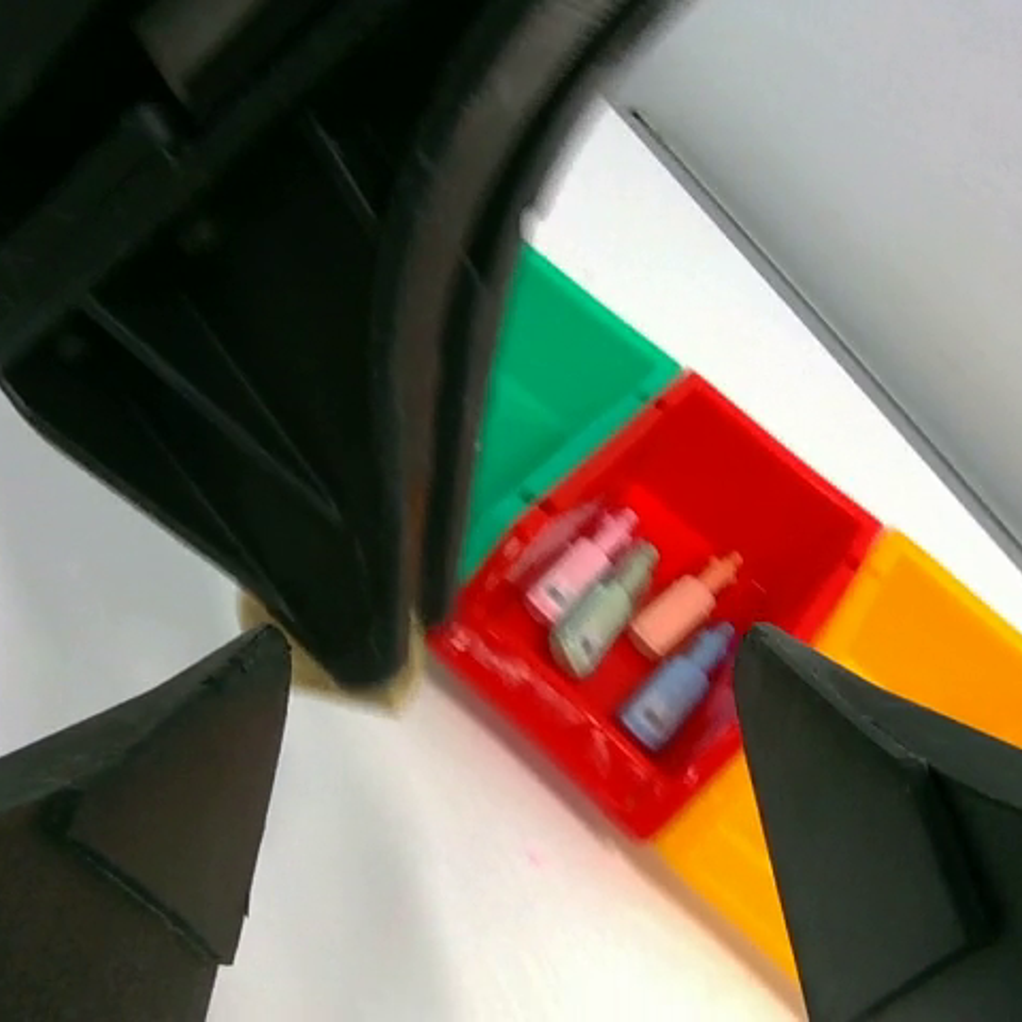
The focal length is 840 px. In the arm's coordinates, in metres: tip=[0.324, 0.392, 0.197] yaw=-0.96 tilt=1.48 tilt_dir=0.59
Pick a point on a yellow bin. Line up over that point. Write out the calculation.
Yellow bin: at (908, 627)
Spot straight below the gripper: (366, 900)
Error right in the image ≈ 0.237 m
Error up in the image ≈ 0.122 m
Image right, in the arm's axes = (cos(yaw), sin(yaw)) = (cos(-0.96), sin(-0.96)) = (0.574, -0.819)
Image up, in the arm's axes = (-sin(yaw), cos(yaw)) = (0.819, 0.574)
Move = error right × image right + error up × image up = 0.237 × (0.574, -0.819) + 0.122 × (0.819, 0.574) = (0.236, -0.124) m
Target = tip + move = (0.324, 0.392) + (0.236, -0.124) = (0.560, 0.268) m
Length of the move = √(0.236² + (-0.124)²) = 0.267 m
Lined up to begin with (within 0.02 m)? 0.267 ≥ 0.02, so no
